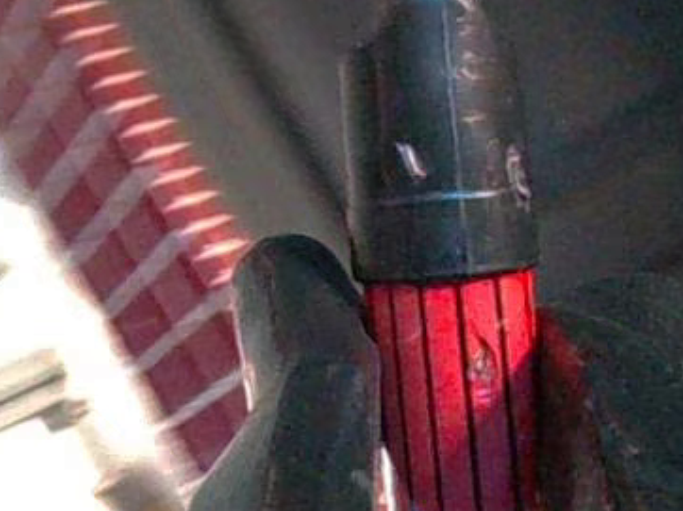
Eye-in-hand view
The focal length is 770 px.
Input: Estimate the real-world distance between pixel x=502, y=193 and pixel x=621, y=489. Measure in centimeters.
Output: 3.4 cm
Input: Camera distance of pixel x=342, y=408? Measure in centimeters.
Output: 7.1 cm
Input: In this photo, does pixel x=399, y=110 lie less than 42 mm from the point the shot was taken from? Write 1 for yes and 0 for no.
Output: 0
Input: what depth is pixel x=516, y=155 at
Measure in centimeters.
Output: 8.1 cm
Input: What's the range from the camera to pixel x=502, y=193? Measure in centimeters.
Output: 8.0 cm
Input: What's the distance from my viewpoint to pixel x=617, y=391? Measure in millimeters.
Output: 68 mm
